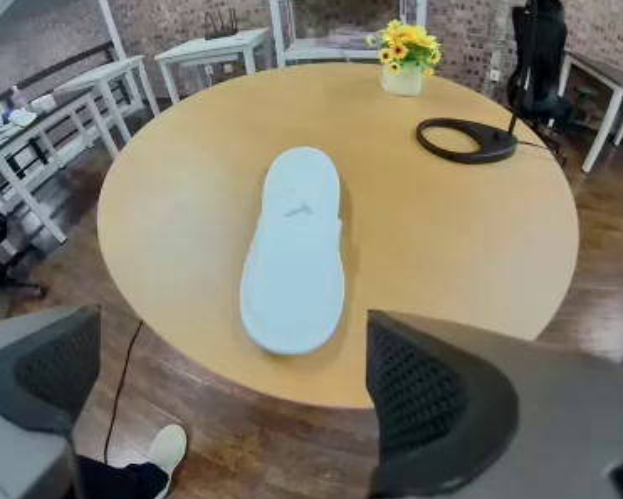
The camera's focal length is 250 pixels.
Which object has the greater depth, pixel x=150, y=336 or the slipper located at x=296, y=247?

Pixel x=150, y=336

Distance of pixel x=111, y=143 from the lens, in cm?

134 centimetres

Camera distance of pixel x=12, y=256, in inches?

41 inches

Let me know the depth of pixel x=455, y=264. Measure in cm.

30 centimetres

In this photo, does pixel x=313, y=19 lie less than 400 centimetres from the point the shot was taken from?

Yes

